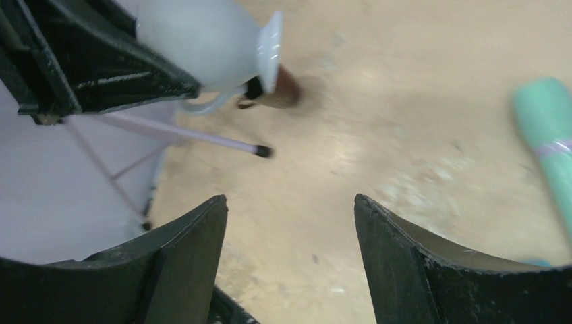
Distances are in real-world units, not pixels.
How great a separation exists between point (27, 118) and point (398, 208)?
0.638 m

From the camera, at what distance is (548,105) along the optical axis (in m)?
0.258

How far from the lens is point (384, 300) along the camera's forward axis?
0.114 m

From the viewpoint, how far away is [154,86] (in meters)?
0.207

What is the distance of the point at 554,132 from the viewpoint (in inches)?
10.06

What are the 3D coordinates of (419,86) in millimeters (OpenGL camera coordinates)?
(160, 99, -365)

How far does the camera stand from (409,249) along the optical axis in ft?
0.302

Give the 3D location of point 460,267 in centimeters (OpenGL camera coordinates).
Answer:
(3.9, -2.4, -6.8)

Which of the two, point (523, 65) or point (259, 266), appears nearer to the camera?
point (523, 65)

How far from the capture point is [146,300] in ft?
0.237

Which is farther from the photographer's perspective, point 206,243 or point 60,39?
point 60,39

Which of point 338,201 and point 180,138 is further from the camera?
point 180,138

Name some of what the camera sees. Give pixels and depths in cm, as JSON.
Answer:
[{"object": "mug", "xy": [203, 40], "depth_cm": 20.2}]

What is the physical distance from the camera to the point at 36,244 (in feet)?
1.924

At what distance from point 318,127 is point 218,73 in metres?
0.245

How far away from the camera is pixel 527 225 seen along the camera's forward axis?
290 millimetres

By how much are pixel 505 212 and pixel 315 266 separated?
9.53 inches
